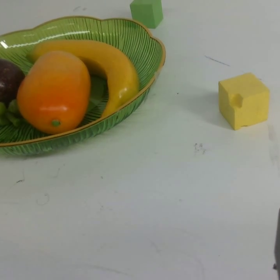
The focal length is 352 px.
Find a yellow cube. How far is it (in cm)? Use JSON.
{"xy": [244, 100], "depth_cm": 30.7}
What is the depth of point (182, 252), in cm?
24.1
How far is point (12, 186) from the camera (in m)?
0.309
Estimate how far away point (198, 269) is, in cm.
23.1
